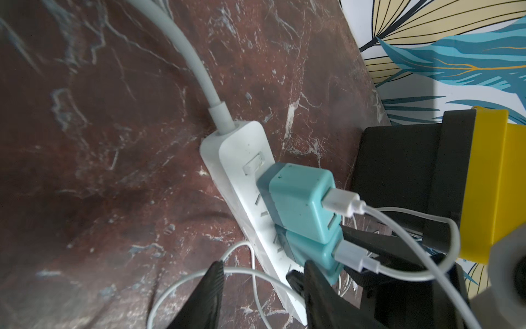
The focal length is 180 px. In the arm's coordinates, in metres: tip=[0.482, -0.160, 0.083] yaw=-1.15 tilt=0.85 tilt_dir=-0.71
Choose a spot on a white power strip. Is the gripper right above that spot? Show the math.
White power strip: at (236, 154)
Spot straight below the gripper: (205, 229)
Gap right in the picture ≈ 0.010 m
Gap up in the picture ≈ 0.052 m
Picture right, in the arm's axes = (cos(yaw), sin(yaw)) = (cos(-1.15), sin(-1.15)) = (0.408, -0.913)
Picture up, in the arm's axes = (-sin(yaw), cos(yaw)) = (0.913, 0.408)
Move = gap right · picture right + gap up · picture up = 0.010 · (0.408, -0.913) + 0.052 · (0.913, 0.408) = (0.052, 0.012) m
New position = tip + move = (0.482, -0.160) + (0.052, 0.012) = (0.534, -0.148) m
Distance to move = √(0.052² + 0.012²) = 0.053 m
Lined up (within 0.02 m)? 0.053 ≥ 0.02, so no
